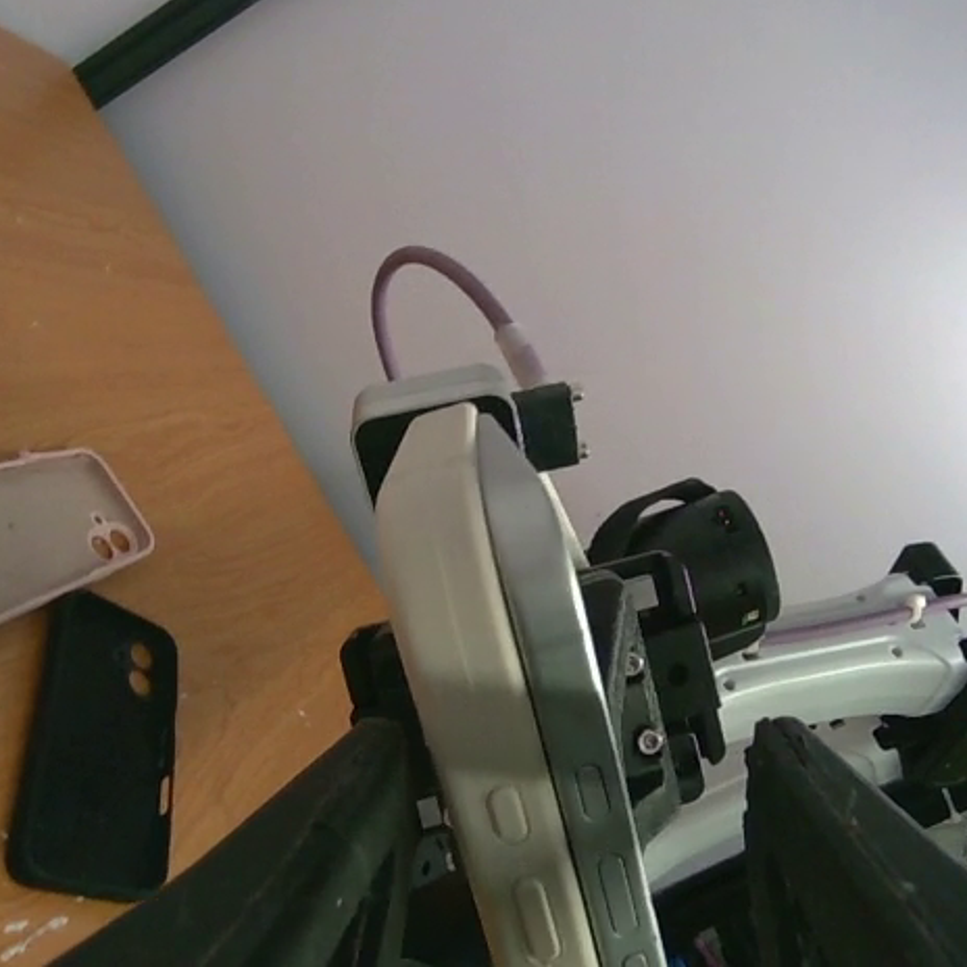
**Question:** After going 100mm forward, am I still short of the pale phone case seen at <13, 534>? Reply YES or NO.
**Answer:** YES

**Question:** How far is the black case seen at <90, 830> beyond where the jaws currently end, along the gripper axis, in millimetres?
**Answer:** about 191mm

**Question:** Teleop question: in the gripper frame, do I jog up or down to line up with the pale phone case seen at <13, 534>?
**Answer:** down

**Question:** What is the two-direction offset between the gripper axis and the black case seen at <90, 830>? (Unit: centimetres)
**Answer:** left: 22.2cm, then down: 23.3cm

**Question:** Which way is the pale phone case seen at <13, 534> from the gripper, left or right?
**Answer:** left

